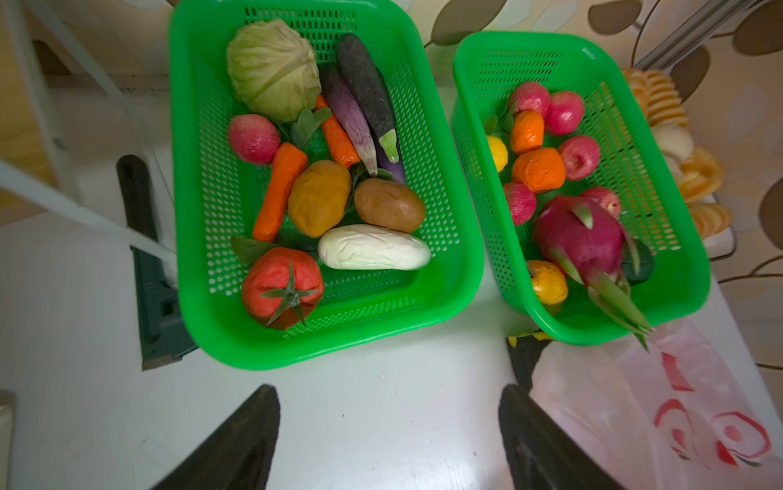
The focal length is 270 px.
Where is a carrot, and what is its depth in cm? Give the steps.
Position in the image: (289, 164)
Opposite edges: (256, 239), (296, 147)
Size in the image = sqrt((296 - 256)^2 + (239 - 147)^2) = 100 px
True size ≈ 10.8 cm
Distance from the camera = focal length * true size / size in the image = 270 * 10.8 / 100 = 29.2 cm
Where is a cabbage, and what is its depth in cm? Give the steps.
Position in the image: (273, 70)
Opposite edges: (231, 79), (316, 64)
Size in the image = sqrt((316 - 231)^2 + (79 - 64)^2) = 86 px
True size ≈ 9.1 cm
Distance from the camera = focal length * true size / size in the image = 270 * 9.1 / 86 = 28.6 cm
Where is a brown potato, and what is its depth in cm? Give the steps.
Position in the image: (390, 206)
Opposite edges: (354, 196), (426, 213)
Size in the image = sqrt((426 - 354)^2 + (213 - 196)^2) = 74 px
True size ≈ 8.3 cm
Distance from the camera = focal length * true size / size in the image = 270 * 8.3 / 74 = 30.3 cm
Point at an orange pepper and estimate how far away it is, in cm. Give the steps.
Position in the image: (539, 169)
Opposite edges: (533, 151), (543, 192)
Size in the image = sqrt((543 - 533)^2 + (192 - 151)^2) = 42 px
True size ≈ 5.3 cm
Distance from the camera = focal length * true size / size in the image = 270 * 5.3 / 42 = 34.1 cm
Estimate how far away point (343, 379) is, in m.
0.30
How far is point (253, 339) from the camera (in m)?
0.22
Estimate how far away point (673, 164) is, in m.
0.42
